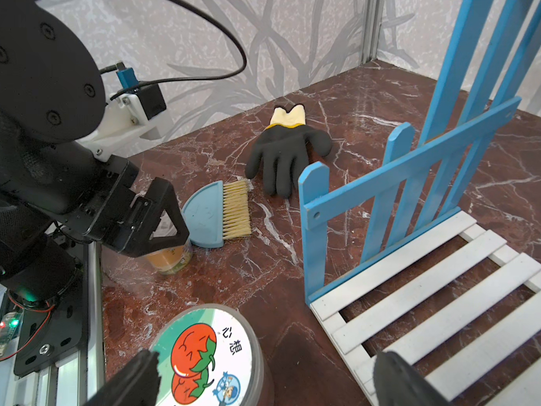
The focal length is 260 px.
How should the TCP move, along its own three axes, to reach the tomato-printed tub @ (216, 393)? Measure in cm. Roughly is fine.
left 3 centimeters, down 8 centimeters, forward 4 centimeters

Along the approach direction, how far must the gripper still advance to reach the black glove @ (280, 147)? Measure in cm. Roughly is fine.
36 centimeters

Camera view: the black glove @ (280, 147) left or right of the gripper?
right

